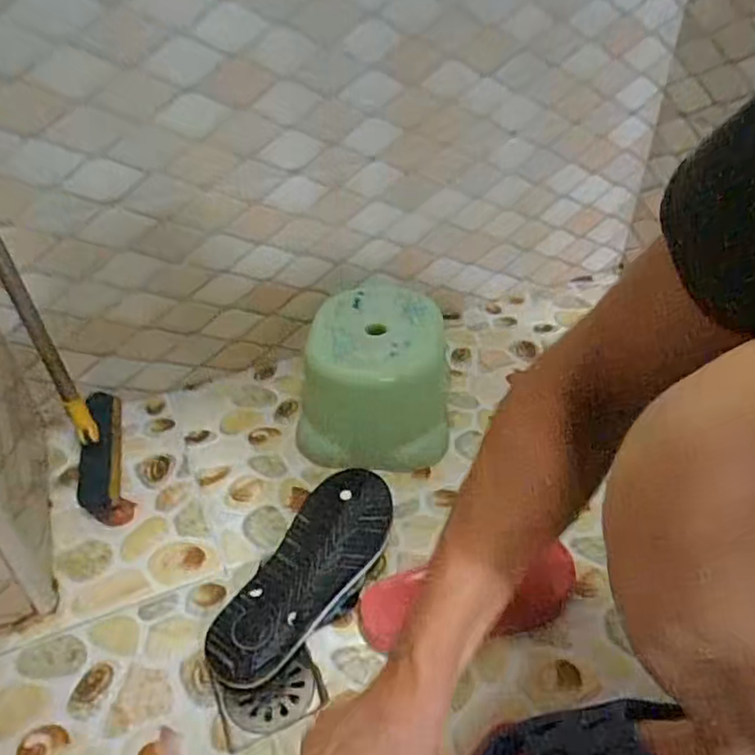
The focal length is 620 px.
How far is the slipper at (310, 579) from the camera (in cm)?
66.4
